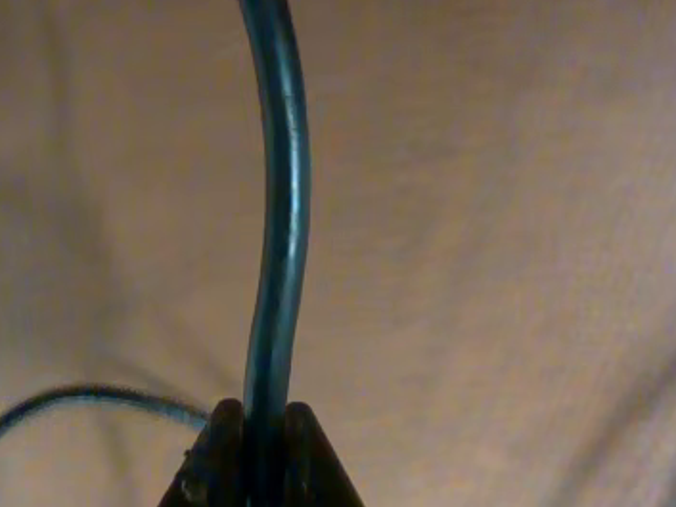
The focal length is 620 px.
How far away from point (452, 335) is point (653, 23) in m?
0.100

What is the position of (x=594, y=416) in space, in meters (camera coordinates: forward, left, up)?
(0.193, -0.074, -0.047)

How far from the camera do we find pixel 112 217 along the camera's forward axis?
209mm

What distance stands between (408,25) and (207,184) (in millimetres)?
79

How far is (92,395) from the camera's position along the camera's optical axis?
228 millimetres

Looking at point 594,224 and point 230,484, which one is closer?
point 230,484

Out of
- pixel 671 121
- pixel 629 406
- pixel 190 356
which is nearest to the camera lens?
pixel 671 121

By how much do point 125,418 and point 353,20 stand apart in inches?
6.35

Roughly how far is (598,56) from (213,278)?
13.1cm

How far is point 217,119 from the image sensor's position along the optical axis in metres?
0.194

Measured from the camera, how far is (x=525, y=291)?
0.188m

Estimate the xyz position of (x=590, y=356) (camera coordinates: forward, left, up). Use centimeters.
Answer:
(18.9, -7.1, -2.9)

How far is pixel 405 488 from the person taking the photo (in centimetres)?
21.1

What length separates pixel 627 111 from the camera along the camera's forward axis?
0.172 metres

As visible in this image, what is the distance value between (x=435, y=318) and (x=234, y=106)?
0.297ft

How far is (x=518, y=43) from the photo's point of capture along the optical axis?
0.566ft

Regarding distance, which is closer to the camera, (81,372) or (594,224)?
(594,224)

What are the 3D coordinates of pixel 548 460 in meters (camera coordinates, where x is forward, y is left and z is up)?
(0.199, -0.062, -0.062)

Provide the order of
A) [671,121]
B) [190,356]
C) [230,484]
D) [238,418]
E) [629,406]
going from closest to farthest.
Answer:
[230,484], [238,418], [671,121], [629,406], [190,356]

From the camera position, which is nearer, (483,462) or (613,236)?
(613,236)

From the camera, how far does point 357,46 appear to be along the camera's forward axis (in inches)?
7.10

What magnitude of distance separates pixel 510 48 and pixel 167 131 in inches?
4.21

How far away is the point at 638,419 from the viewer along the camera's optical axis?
19.1 cm
